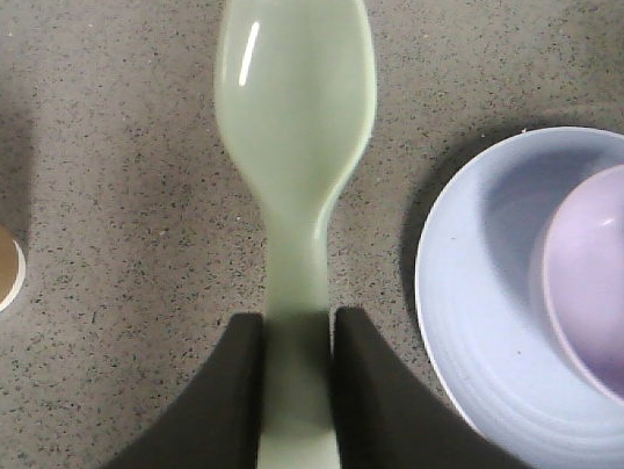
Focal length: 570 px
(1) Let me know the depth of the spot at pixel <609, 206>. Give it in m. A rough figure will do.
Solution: Looks like 0.35 m.
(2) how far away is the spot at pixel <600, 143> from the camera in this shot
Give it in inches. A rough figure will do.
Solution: It's roughly 15 in from the lens.
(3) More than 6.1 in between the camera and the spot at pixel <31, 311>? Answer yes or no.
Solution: yes
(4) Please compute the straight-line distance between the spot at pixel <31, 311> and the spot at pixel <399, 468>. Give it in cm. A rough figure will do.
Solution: About 34 cm, straight-line.
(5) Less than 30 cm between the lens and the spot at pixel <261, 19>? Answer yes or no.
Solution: yes
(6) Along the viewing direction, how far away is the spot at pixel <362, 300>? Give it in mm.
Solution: Roughly 368 mm from the viewpoint.
